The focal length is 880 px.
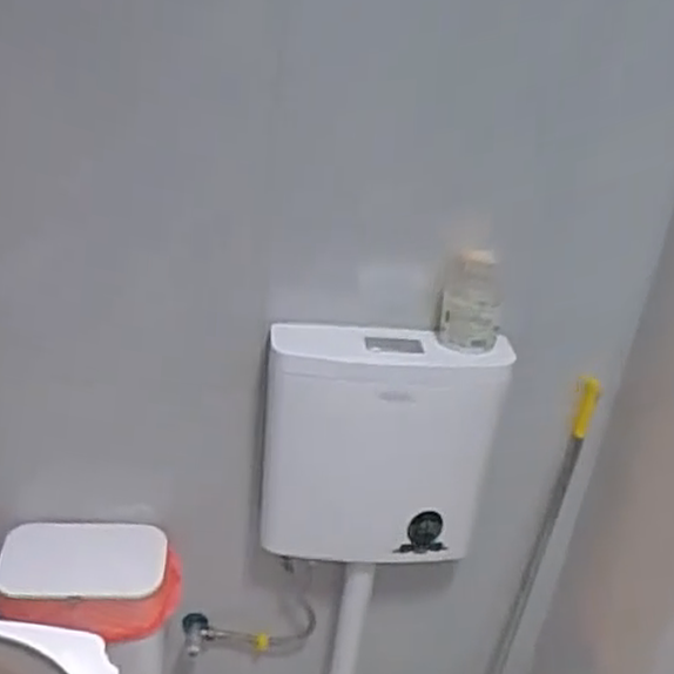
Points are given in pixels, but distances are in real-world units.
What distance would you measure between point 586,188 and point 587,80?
0.769 ft

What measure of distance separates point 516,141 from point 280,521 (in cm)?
67.9

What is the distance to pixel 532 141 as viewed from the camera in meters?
1.13

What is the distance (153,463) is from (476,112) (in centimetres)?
76.4

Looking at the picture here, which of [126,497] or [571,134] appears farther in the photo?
[126,497]

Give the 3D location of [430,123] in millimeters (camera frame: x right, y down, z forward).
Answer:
(107, -244, 1034)

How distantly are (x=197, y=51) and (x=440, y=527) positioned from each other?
805 mm

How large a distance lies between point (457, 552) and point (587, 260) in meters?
0.50

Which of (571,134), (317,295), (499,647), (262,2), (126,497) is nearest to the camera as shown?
(262,2)

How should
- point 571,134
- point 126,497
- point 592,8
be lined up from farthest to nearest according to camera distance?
point 126,497, point 571,134, point 592,8

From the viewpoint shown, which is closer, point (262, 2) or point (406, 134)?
point (262, 2)

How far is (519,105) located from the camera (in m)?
1.03

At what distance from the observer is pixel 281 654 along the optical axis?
1.62m

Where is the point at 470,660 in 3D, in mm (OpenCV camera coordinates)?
(252, 611, 1639)

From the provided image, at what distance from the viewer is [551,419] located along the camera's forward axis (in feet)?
4.74

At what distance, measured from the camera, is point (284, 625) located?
1.50 m

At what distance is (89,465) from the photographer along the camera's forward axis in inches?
56.10

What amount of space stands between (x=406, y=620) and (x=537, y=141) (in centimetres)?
90.7

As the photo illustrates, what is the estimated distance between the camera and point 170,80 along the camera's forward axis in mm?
1006

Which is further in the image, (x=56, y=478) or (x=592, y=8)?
(x=56, y=478)

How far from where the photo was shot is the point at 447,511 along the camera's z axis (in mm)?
1356

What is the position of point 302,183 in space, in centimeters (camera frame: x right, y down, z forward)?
(-4.7, -20.7, 121.4)

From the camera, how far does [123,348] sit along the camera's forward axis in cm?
141.4
